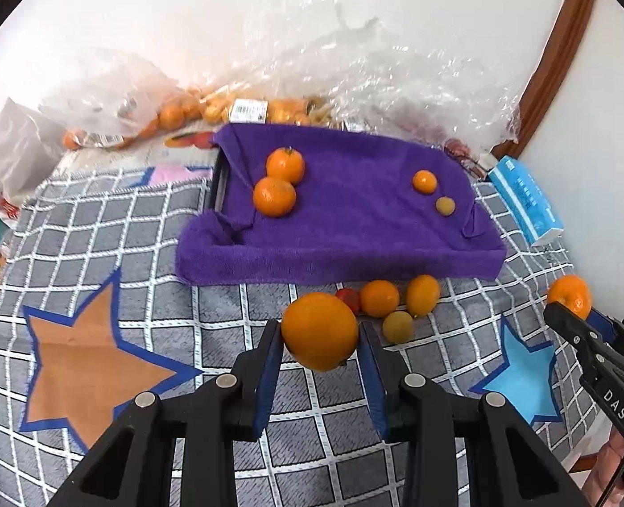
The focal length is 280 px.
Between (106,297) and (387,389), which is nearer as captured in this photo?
(387,389)

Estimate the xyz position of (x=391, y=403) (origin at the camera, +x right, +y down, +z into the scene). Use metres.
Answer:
(0.023, 0.043, 0.068)

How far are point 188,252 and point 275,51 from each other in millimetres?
315

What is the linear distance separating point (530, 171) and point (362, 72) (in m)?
0.526

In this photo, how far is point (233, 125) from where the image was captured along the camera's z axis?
0.311 metres

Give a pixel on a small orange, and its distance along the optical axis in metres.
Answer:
(425, 181), 0.333 metres

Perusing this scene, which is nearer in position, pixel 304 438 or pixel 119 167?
pixel 304 438

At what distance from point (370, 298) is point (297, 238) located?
91mm

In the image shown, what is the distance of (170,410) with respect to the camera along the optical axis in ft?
0.209

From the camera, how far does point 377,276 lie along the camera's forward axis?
0.246 meters

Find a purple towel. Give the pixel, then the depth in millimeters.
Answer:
(346, 216), 291 millimeters

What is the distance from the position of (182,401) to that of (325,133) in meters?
0.346

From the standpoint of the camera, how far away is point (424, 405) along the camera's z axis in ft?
0.204

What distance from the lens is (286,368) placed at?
0.193m

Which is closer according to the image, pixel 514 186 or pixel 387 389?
pixel 387 389

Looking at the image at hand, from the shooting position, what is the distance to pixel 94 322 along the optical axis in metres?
0.171

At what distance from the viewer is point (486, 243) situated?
293 millimetres

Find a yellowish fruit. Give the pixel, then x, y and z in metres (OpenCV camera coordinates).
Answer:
(445, 205), at (0.172, -0.062, 0.321)

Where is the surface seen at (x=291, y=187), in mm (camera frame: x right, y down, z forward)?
(-21, -65, 263)

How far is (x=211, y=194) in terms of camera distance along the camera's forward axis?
0.786 ft
